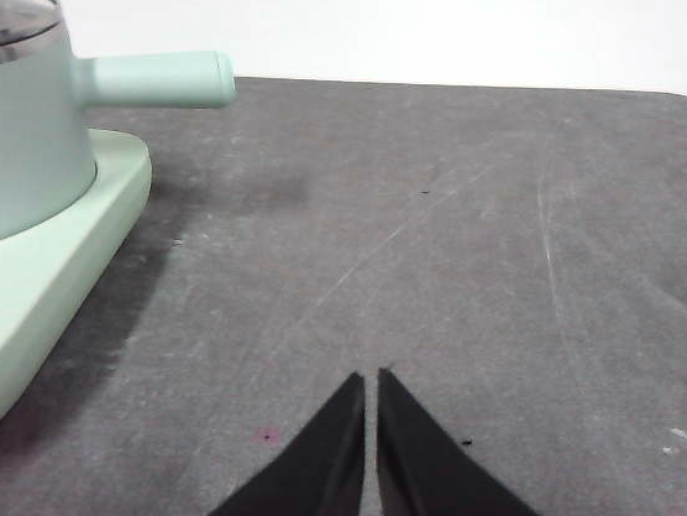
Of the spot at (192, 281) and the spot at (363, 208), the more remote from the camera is the spot at (363, 208).
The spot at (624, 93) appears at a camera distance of 705 millimetres.
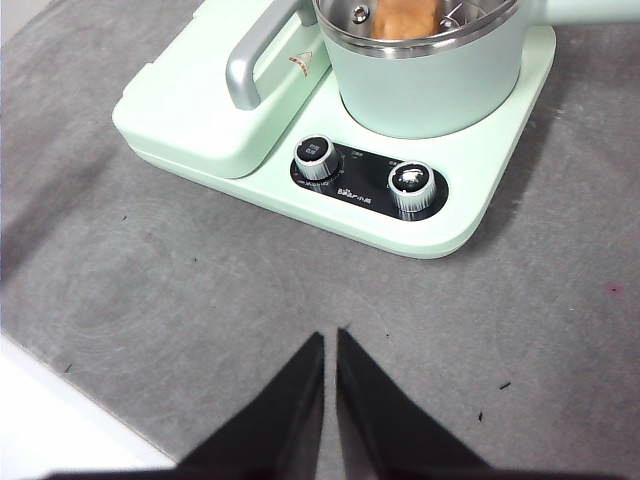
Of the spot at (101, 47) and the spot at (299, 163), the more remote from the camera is the spot at (101, 47).
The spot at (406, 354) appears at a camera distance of 336 millimetres.
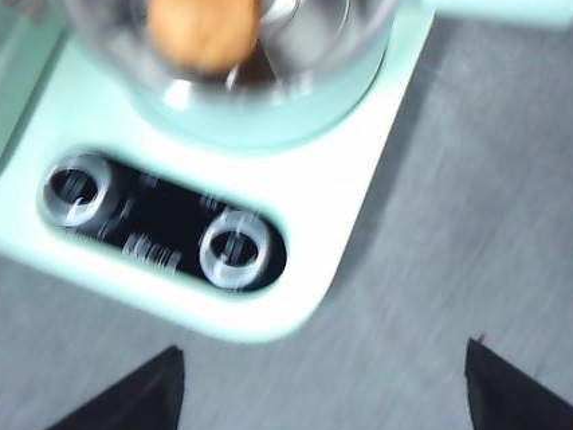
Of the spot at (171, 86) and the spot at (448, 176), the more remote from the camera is the spot at (448, 176).
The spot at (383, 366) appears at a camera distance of 361 millimetres.
